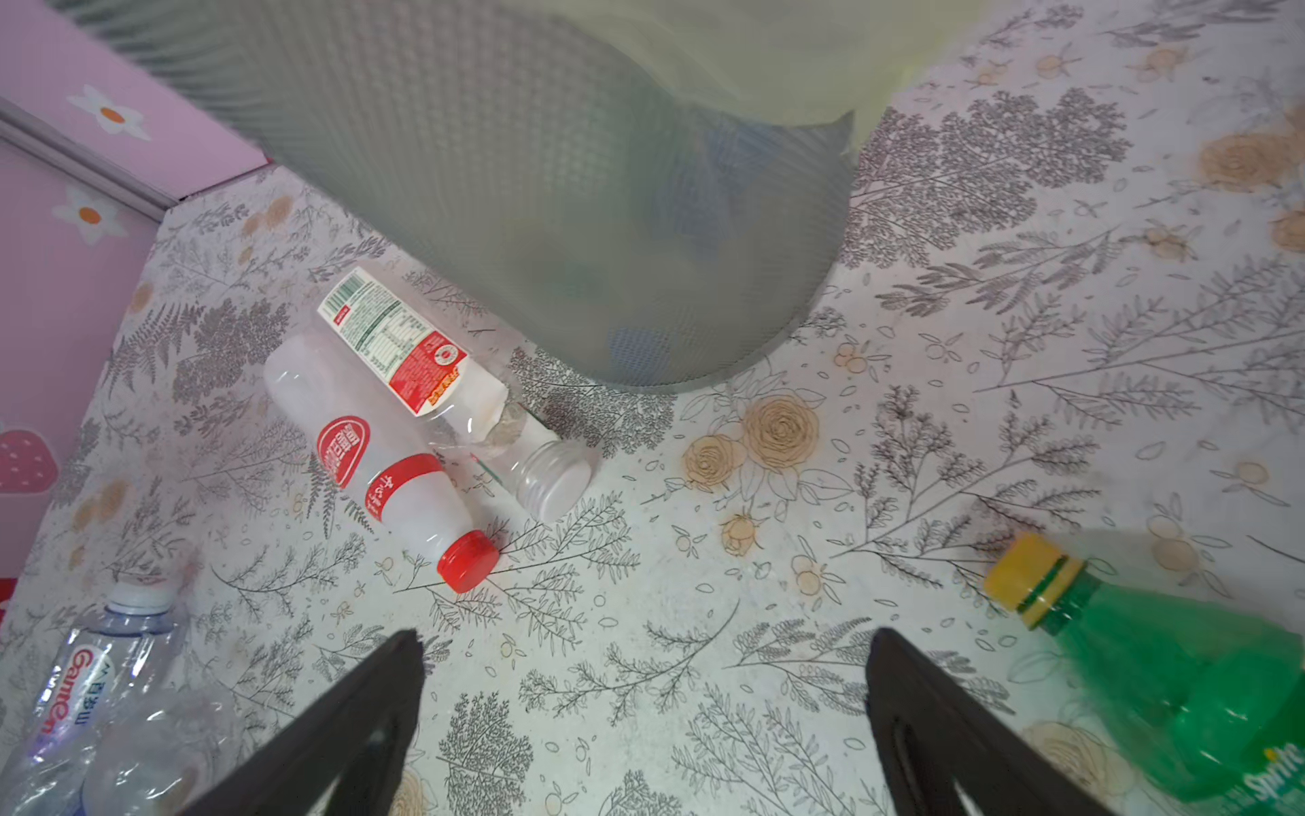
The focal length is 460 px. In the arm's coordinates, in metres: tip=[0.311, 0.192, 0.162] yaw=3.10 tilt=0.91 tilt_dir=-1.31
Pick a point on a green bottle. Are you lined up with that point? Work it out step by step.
Green bottle: at (1135, 644)
Spot straight below the gripper: (747, 620)
Offset right in the picture: about 0.133 m
Offset up in the picture: about -0.004 m
Picture right, in the arm's axes = (cos(yaw), sin(yaw)) = (cos(3.10), sin(3.10)) = (-0.999, 0.042)
Picture up, in the arm's axes = (-sin(yaw), cos(yaw)) = (-0.042, -0.999)
Move = offset right * picture right + offset up * picture up = 0.133 * (-0.999, 0.042) + (-0.004) * (-0.042, -0.999) = (-0.133, 0.010) m
Goal = tip + move = (0.311, 0.192) + (-0.133, 0.010) = (0.178, 0.202) m
Distance to move = sqrt((-0.133)^2 + 0.010^2) = 0.133 m
Lined up (within 0.02 m)? 0.133 >= 0.02, so no
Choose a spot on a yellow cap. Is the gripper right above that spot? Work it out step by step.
Yellow cap: at (1017, 576)
Spot straight below the gripper: (747, 620)
Offset right in the picture: about 0.107 m
Offset up in the picture: about 0.016 m
Picture right, in the arm's axes = (cos(yaw), sin(yaw)) = (cos(3.10), sin(3.10)) = (-0.999, 0.042)
Picture up, in the arm's axes = (-sin(yaw), cos(yaw)) = (-0.042, -0.999)
Move = offset right * picture right + offset up * picture up = 0.107 * (-0.999, 0.042) + 0.016 * (-0.042, -0.999) = (-0.108, -0.011) m
Goal = tip + move = (0.311, 0.192) + (-0.108, -0.011) = (0.203, 0.181) m
Distance to move = sqrt((-0.108)^2 + (-0.011)^2) = 0.109 m
Lined up (within 0.02 m)? 0.109 >= 0.02, so no
